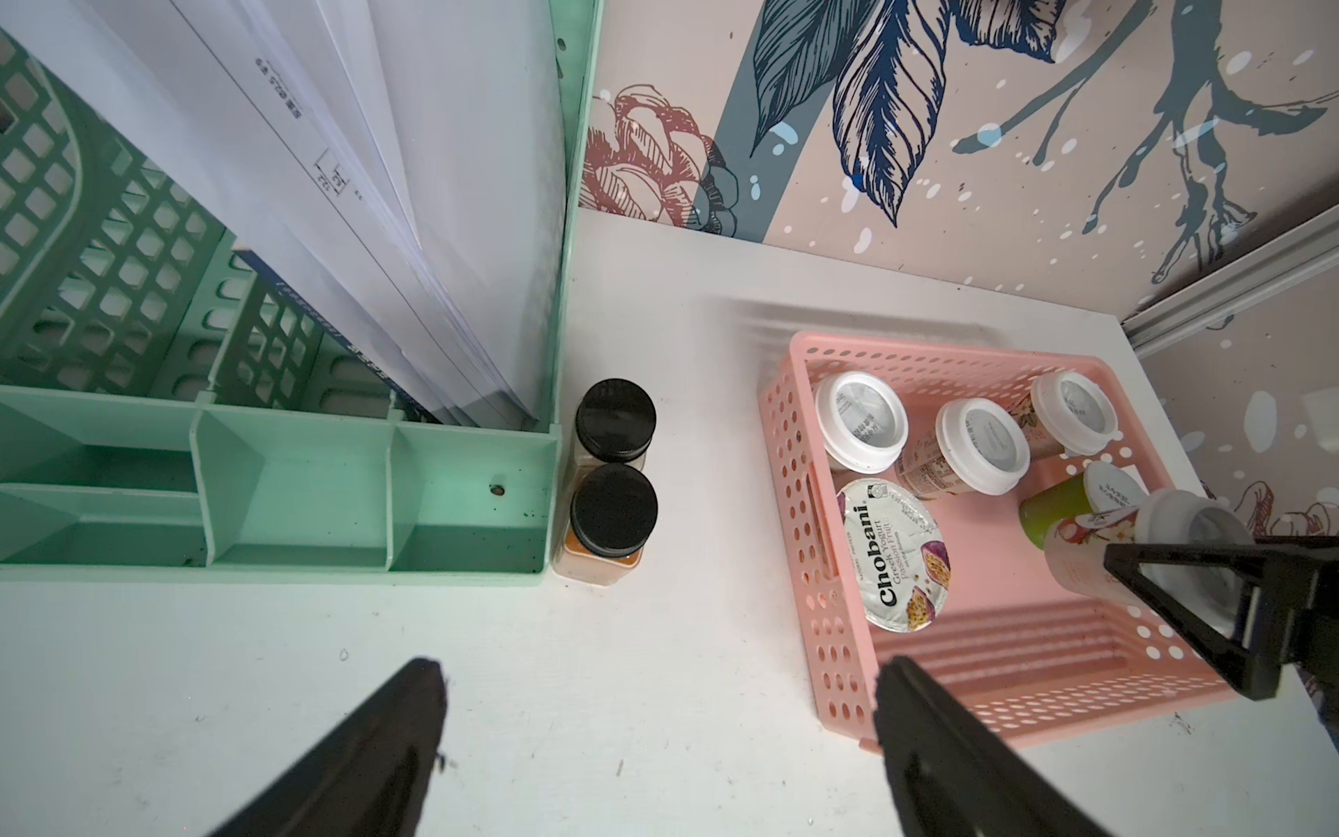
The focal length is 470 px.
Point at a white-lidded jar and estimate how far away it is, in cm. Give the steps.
Position in the image: (862, 413)
Endpoints: (850, 371), (876, 473)
Size in pixels = √((876 - 850)² + (473 - 371)²) = 105 px
Physical size ≈ 7.0 cm
Depth = focal length · physical size / size in pixels = 470 · 7.0 / 105 = 31.3 cm
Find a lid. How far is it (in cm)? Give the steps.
Position in the image: (616, 411)
Endpoints: (602, 460), (628, 381)
Size in pixels = √((628 - 602)² + (460 - 381)²) = 83 px
Physical size ≈ 4.4 cm
Depth = focal length · physical size / size in pixels = 470 · 4.4 / 83 = 24.9 cm
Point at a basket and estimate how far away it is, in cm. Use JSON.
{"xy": [1057, 664], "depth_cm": 38.4}
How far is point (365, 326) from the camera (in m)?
0.203
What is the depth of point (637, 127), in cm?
40.4
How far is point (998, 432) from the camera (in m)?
0.362
